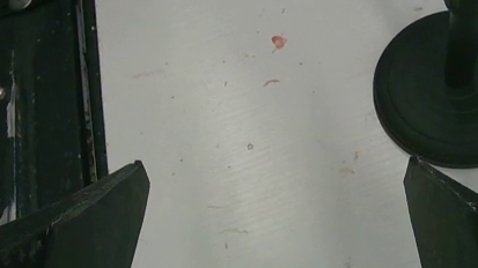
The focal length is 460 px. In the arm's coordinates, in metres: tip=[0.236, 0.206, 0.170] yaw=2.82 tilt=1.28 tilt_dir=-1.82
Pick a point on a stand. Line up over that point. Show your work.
Stand: at (461, 88)
Going straight down, the gripper lands at: (344, 238)
Offset right in the picture ~ 0.082 m
Offset up in the picture ~ 0.086 m
Picture right, in the arm's axes = (cos(yaw), sin(yaw)) = (cos(2.82), sin(2.82)) = (-0.949, 0.316)
Picture up, in the arm's axes = (-sin(yaw), cos(yaw)) = (-0.316, -0.949)
Move = offset right * picture right + offset up * picture up = 0.082 * (-0.949, 0.316) + 0.086 * (-0.316, -0.949) = (-0.105, -0.056) m
New position = tip + move = (0.236, 0.206) + (-0.105, -0.056) = (0.131, 0.150) m
Distance to move = sqrt((-0.105)**2 + (-0.056)**2) = 0.119 m
Already lined up (within 0.02 m)? 0.119 >= 0.02, so no
